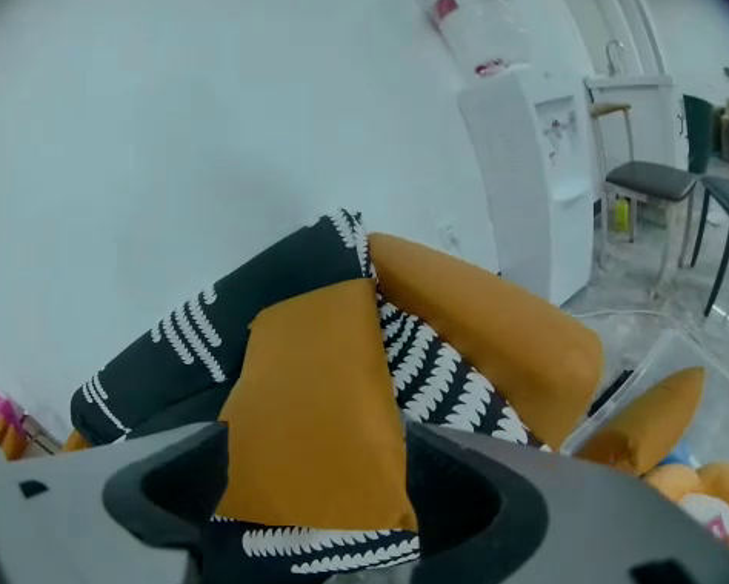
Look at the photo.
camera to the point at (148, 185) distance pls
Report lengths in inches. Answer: About 18.4 inches.
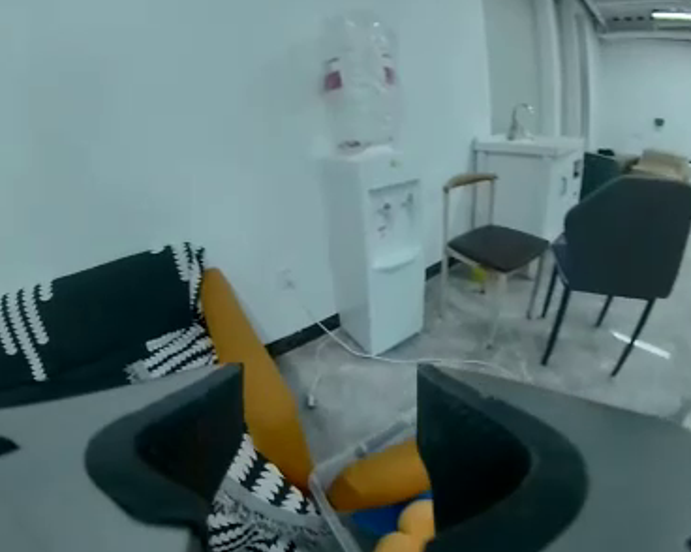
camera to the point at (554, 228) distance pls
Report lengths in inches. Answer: About 61.5 inches.
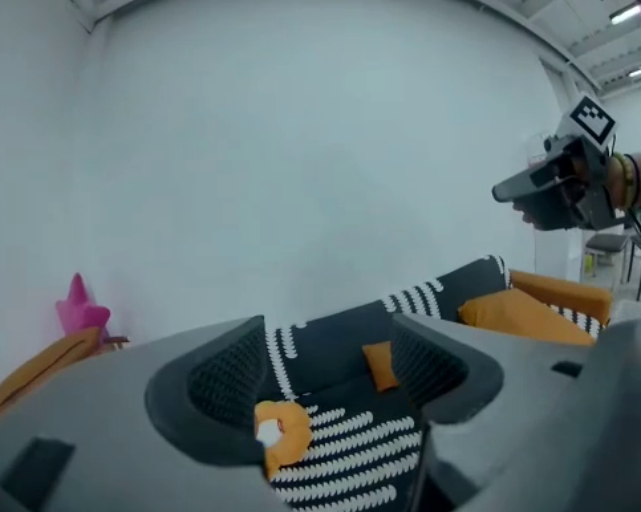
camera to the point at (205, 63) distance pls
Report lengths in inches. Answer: About 23.4 inches.
